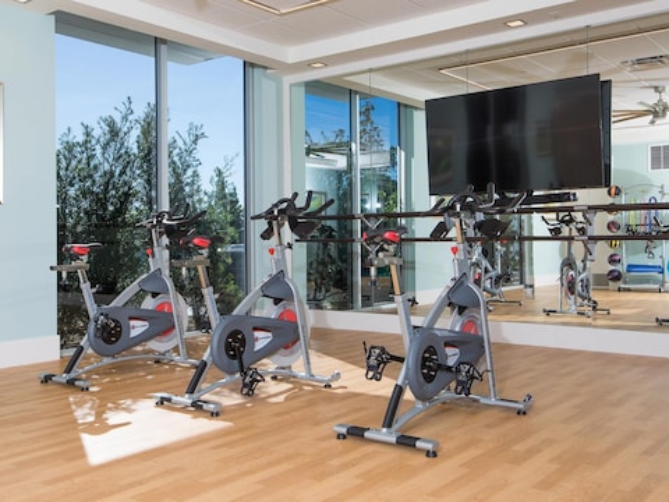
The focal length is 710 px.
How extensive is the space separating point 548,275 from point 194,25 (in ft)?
12.8

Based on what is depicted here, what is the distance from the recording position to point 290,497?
2.47 m

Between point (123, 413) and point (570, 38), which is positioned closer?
point (123, 413)

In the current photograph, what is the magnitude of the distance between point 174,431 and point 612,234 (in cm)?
394

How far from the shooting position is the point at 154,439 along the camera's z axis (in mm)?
3170

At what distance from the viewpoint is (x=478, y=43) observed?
6.26 m

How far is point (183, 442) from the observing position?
10.3 feet

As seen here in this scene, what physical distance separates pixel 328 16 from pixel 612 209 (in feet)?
9.19

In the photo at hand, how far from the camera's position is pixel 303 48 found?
6.97m

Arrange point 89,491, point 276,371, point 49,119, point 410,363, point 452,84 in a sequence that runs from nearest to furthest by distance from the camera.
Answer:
point 89,491 → point 410,363 → point 276,371 → point 49,119 → point 452,84

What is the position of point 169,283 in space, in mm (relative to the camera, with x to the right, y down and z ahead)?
(-1124, 223, 4802)

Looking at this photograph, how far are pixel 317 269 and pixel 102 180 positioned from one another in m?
2.51

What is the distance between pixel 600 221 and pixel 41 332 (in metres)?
4.48

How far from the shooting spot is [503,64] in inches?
244

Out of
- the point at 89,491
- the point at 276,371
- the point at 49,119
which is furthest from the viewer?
the point at 49,119

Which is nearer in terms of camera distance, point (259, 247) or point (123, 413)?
point (123, 413)

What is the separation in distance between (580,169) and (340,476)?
370 centimetres

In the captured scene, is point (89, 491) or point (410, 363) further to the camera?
point (410, 363)

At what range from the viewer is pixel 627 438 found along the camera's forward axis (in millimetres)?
3222

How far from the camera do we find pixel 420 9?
19.5ft

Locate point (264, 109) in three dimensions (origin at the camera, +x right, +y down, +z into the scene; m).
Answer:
(-0.74, -1.48, 7.41)

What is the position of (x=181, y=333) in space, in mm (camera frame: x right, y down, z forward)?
(-1061, 577, 4910)

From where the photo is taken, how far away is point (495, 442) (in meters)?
3.16
